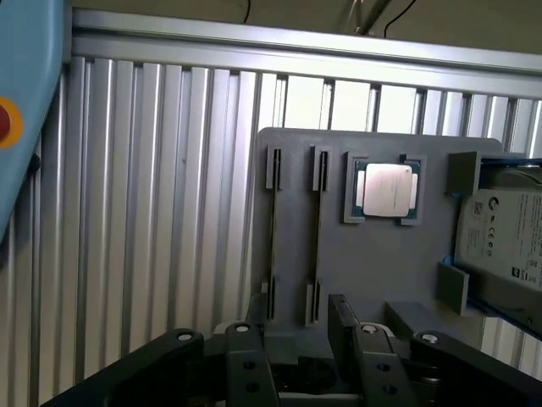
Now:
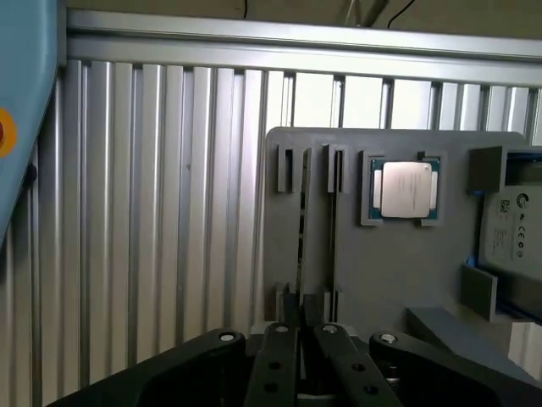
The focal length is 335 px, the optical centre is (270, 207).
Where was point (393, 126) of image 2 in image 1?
[378, 129]
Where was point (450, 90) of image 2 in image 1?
[434, 96]
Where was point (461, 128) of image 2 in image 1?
[444, 133]
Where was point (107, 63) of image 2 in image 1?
[110, 60]
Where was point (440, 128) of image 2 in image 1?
[424, 132]
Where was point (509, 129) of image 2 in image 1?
[488, 135]
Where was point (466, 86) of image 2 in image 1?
[449, 93]
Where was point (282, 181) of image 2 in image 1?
[270, 179]
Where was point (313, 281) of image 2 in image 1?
[298, 273]
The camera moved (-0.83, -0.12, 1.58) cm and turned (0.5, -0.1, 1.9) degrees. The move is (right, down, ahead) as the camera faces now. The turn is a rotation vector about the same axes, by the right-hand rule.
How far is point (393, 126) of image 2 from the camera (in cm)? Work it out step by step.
Match in image 1: (378, 129)
Lens distortion: small
Without the rotation = (378, 129) rotated by (-0.5, 0.1, -1.9) degrees = (376, 128)
Disparity in x = 376 - 393 = -17 px
Pixels from centre = 376 - 270 = 106 px
Depth = (focal length * move right - pixels from centre * move ahead) / disparity = (335 * (-0.83) - 106 * 1.58) / (-17) = (-278.05 - 167.48) / (-17) = -445.53 / (-17) = 26.2 cm
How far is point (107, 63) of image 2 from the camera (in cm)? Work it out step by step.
Match in image 1: (110, 60)
Lens distortion: small
Without the rotation = (110, 60) rotated by (-0.5, 0.1, -1.9) degrees = (107, 69)
Disparity in y = 69 - 63 = 6 px, too small to triangulate
Estimated depth ≈ 26.0 cm
